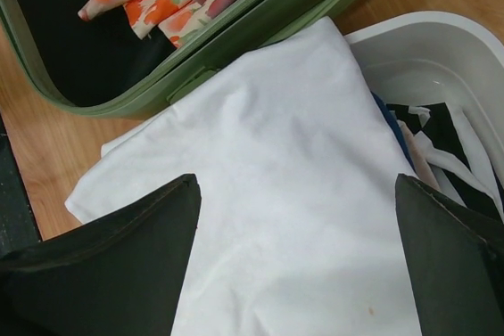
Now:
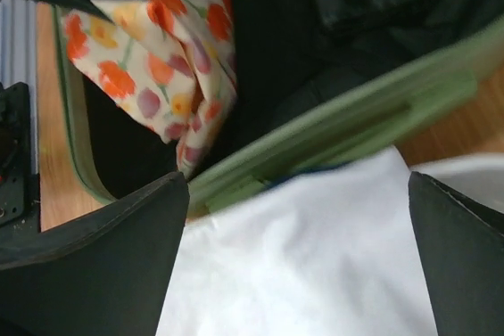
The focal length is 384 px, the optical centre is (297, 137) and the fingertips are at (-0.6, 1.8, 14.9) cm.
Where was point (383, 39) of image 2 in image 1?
out of view
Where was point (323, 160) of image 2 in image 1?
[266, 40]
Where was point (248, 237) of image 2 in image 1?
[208, 115]
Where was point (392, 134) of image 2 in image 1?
[325, 7]
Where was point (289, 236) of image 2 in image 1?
[243, 107]
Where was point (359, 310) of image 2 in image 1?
[311, 157]
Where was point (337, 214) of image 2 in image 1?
[283, 81]
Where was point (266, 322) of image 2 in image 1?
[236, 186]
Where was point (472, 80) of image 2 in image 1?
out of view
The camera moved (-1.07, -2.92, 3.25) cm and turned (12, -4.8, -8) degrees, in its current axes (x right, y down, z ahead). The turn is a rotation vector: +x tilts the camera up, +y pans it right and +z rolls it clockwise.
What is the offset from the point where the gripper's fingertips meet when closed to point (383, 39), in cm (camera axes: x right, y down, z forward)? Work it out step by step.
In image 1: out of view, so can't triangulate
Depth by eye ≈ 35.1 cm
Right of the camera = (x - centre x) · depth / focal length = (383 - 297) · 35.1 / 384 = 7.9 cm
Down from the camera = (y - centre y) · depth / focal length = (39 - 137) · 35.1 / 384 = -9.0 cm
Offset = (right, down, depth) - fingertips = (7.9, -9.0, 35.1) - (-0.6, 1.8, 14.9) = (8.5, -10.8, 20.2) cm
Between the fingers? no
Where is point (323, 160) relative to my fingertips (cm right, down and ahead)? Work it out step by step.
In image 1: (266, 40)
Lens distortion: small
Corrected for the turn = (266, 40) rotated by (-12, 4.8, 8) degrees = (307, 121)
Shift in y = 121 - 160 = -39 px
Pixels from centre = 121 - 137 = -16 px
Depth = (focal length · move down - pixels from centre · move ahead) / shift = (384 · (-2.92) - (-16) · 3.25) / (-39) = (-1121.28 - (-52)) / (-39) = -1069.28 / (-39) = 27.4 cm
Right of the camera = (x - centre x) · depth / focal length = (323 - 297) · 27.4 / 384 = 1.9 cm
Down from the camera = (y - centre y) · depth / focal length = (160 - 137) · 27.4 / 384 = 1.6 cm
Offset = (right, down, depth) - fingertips = (1.9, 1.6, 27.4) - (-0.6, 1.8, 14.9) = (2.5, -0.2, 12.5) cm
Between the fingers? no
